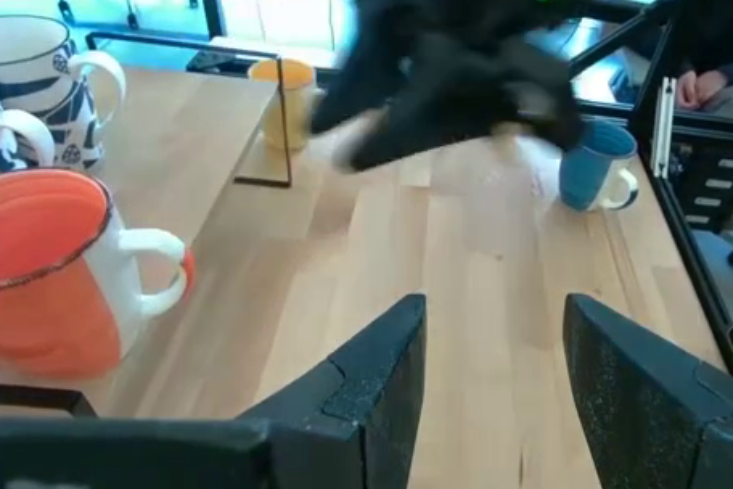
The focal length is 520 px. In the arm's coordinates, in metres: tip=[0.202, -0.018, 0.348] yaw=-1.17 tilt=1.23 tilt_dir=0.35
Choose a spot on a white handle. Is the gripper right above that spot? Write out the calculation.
White handle: at (139, 240)
Going straight down, the gripper lands: below the image
Offset right in the image ≈ -0.161 m
Offset up in the image ≈ 0.139 m
Image right, in the arm's axes = (cos(yaw), sin(yaw)) = (cos(-1.17), sin(-1.17)) = (0.390, -0.921)
Image up, in the arm's axes = (-sin(yaw), cos(yaw)) = (0.921, 0.390)
Move = offset right · image right + offset up · image up = -0.161 · (0.390, -0.921) + 0.139 · (0.921, 0.390) = (0.065, 0.202) m
New position = tip + move = (0.202, -0.018) + (0.065, 0.202) = (0.267, 0.184) m
Length of the move = √(0.065² + 0.202²) = 0.212 m
Lined up (within 0.02 m)? 0.212 ≥ 0.02, so no
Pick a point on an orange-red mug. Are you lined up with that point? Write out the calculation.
Orange-red mug: at (34, 291)
Going straight down, the gripper lands: below the image
Offset right in the image ≈ -0.184 m
Offset up in the image ≈ 0.090 m
Image right, in the arm's axes = (cos(yaw), sin(yaw)) = (cos(-1.17), sin(-1.17)) = (0.390, -0.921)
Image up, in the arm's axes = (-sin(yaw), cos(yaw)) = (0.921, 0.390)
Move = offset right · image right + offset up · image up = -0.184 · (0.390, -0.921) + 0.090 · (0.921, 0.390) = (0.011, 0.205) m
New position = tip + move = (0.202, -0.018) + (0.011, 0.205) = (0.213, 0.187) m
Length of the move = √(0.011² + 0.205²) = 0.205 m
Lined up (within 0.02 m)? 0.205 ≥ 0.02, so no
